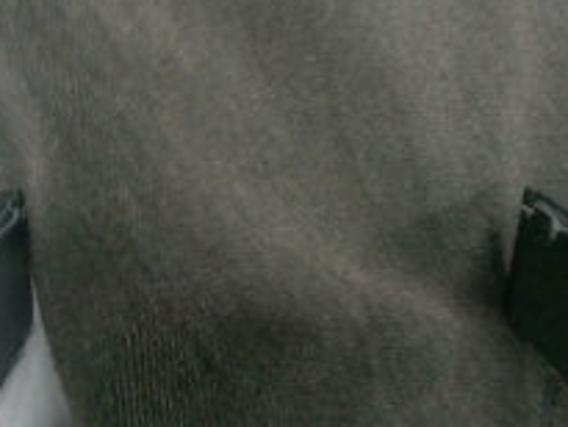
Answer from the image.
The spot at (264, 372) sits 0.08 metres from the camera.
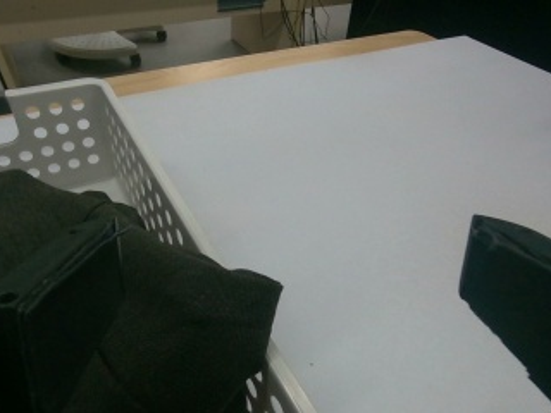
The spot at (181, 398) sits 0.12 metres from the camera.
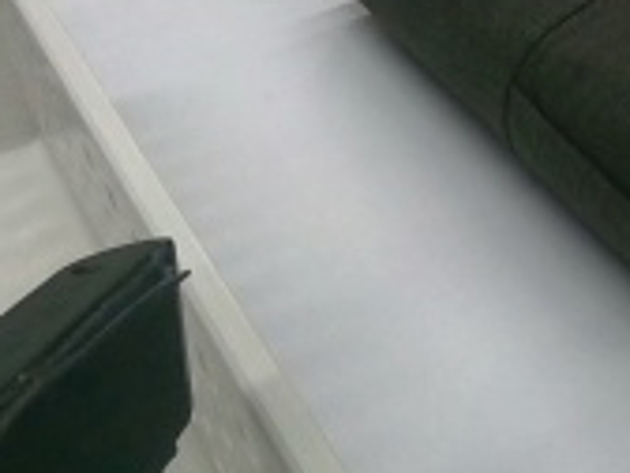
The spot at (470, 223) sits 0.25 metres from the camera.
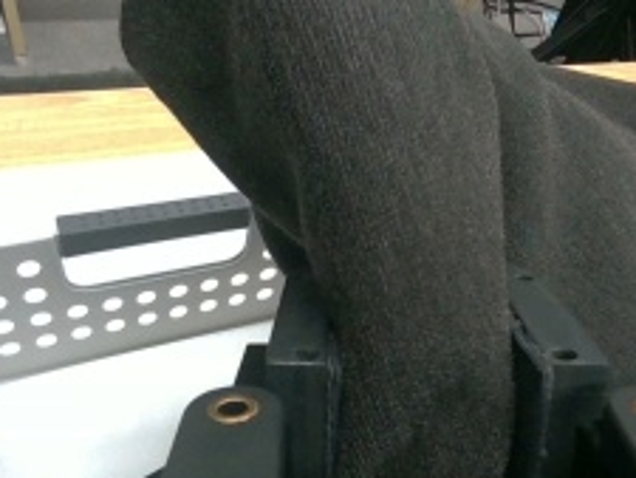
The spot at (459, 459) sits 0.08 metres from the camera.
